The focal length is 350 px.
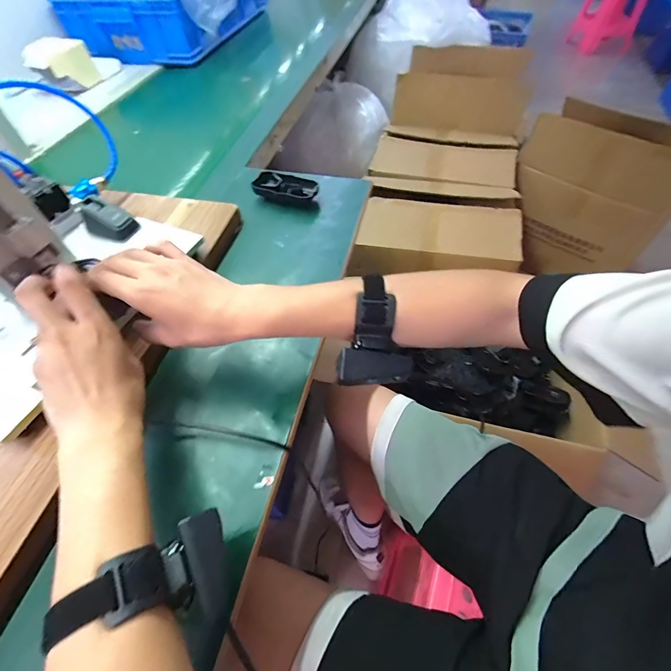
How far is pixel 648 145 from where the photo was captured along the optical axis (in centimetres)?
108.7

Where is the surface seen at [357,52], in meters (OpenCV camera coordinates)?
(0.101, -1.320, 1.630)

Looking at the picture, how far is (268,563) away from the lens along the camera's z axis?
0.423m

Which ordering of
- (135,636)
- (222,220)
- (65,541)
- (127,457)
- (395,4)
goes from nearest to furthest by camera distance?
(135,636) < (65,541) < (127,457) < (222,220) < (395,4)

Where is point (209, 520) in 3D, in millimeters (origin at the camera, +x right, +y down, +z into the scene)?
(-97, 142, 268)

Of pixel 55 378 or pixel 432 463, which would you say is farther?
pixel 432 463

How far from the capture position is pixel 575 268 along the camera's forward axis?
1.423 meters

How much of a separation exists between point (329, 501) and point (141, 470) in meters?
0.763

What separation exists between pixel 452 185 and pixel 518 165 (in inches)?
11.09

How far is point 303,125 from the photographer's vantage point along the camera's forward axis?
127.9cm

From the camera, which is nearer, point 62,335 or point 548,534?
point 62,335

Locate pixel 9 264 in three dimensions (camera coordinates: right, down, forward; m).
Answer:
(-0.305, -0.066, 0.326)

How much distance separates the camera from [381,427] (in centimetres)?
53.7

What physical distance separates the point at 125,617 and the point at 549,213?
62.96 inches

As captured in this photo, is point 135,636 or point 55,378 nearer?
point 135,636

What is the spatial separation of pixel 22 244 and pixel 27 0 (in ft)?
3.580

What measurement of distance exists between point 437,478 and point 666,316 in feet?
1.111

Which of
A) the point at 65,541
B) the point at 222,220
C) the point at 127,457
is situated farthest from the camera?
the point at 222,220

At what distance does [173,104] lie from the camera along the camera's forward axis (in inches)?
44.90

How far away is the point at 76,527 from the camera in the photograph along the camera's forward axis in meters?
0.228

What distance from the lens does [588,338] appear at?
10.36 inches

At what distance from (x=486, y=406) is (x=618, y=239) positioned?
42.85 inches

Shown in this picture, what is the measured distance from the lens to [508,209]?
106.6 centimetres
